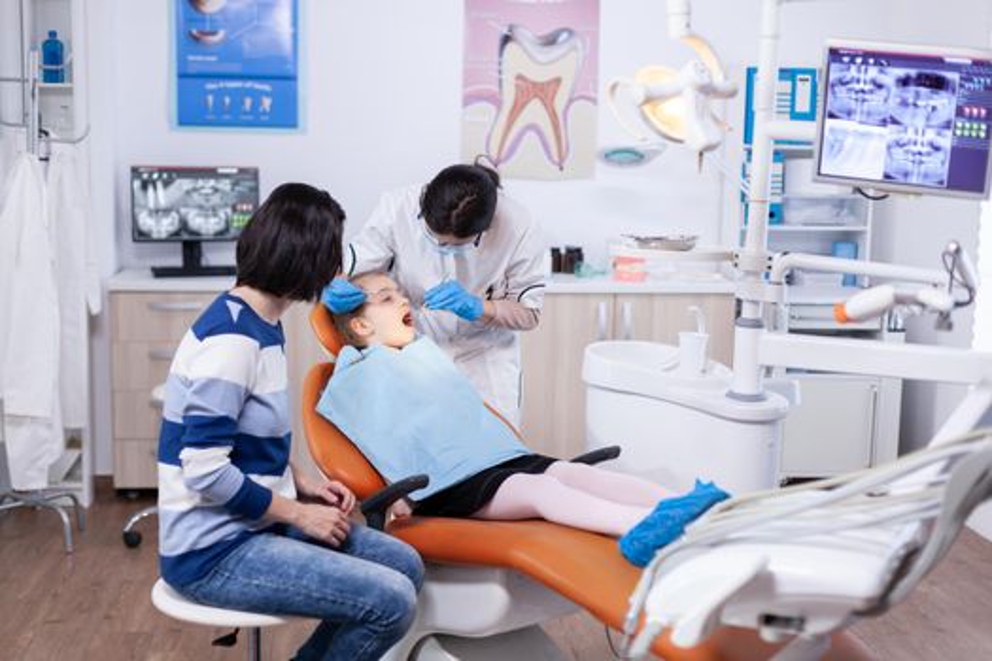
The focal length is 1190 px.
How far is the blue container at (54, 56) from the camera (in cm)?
371.7
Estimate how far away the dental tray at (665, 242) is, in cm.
245.3
